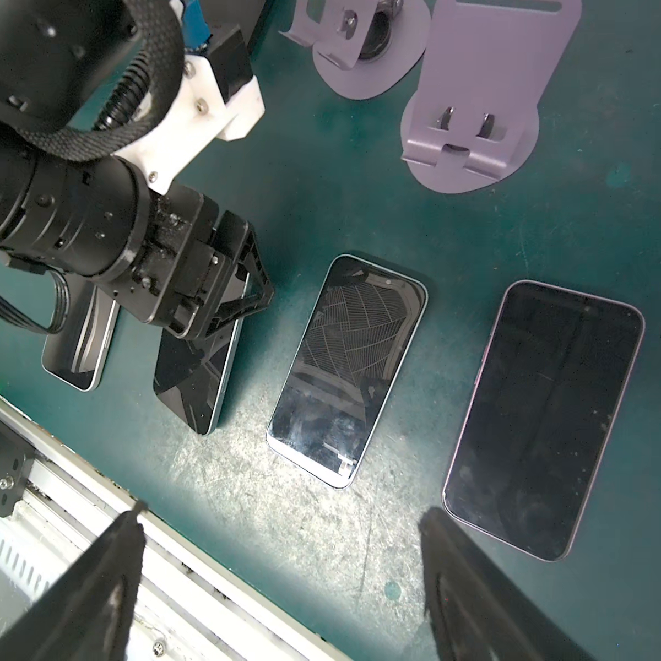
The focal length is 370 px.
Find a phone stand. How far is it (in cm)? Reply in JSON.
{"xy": [496, 49], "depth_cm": 17.0}
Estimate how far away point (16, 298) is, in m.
0.390
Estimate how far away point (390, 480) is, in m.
0.254
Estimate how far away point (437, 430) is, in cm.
24.7
